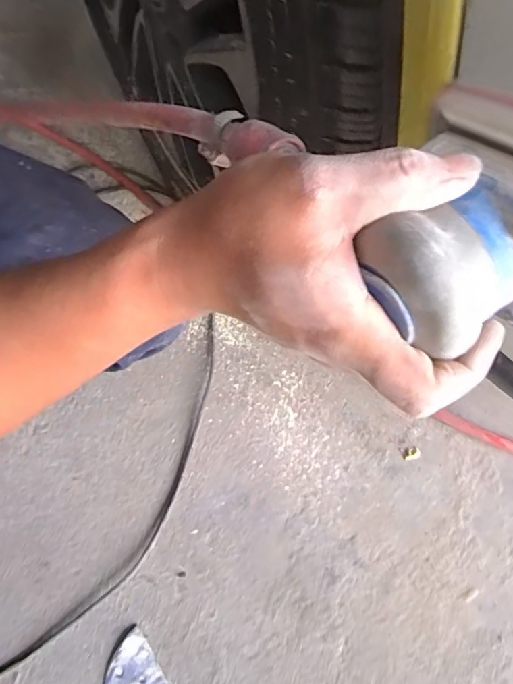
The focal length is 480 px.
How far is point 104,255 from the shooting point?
0.212m

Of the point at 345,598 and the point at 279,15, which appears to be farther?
the point at 345,598

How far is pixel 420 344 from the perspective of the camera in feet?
0.590

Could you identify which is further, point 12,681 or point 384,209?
point 12,681

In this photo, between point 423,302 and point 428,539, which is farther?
point 428,539

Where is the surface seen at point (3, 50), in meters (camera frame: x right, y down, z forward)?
(-0.480, -0.556, 0.945)

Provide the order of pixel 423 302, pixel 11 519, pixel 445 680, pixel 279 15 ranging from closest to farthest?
pixel 423 302 → pixel 279 15 → pixel 445 680 → pixel 11 519

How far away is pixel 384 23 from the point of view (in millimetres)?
289

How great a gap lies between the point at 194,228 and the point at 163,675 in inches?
21.72

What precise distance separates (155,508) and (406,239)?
21.38 inches

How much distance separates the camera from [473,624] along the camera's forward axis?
565 mm

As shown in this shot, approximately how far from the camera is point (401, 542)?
1.970 feet

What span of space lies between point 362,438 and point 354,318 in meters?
0.514

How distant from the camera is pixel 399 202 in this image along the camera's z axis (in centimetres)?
16.6

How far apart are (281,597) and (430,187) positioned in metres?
0.542

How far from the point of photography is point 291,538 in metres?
0.602

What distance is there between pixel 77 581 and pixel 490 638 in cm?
49.0

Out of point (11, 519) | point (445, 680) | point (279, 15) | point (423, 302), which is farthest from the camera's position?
point (11, 519)

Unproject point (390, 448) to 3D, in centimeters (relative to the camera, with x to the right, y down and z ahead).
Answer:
(18.4, 14.4, 65.0)

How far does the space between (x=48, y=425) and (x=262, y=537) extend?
0.317m

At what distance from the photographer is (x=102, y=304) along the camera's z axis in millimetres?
211

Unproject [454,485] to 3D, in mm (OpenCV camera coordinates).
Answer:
(264, 190, 630)

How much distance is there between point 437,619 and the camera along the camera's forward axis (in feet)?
1.862
